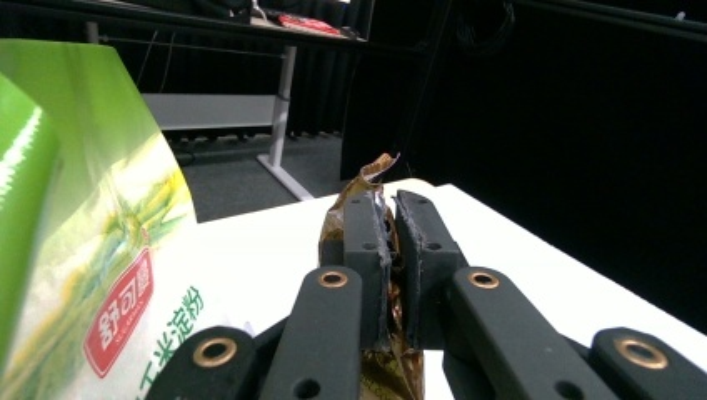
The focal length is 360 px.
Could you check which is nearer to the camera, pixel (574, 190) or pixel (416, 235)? Pixel (416, 235).
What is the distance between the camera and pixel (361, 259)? Around 7.9 centimetres.
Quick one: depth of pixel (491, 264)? Around 41.1 centimetres.
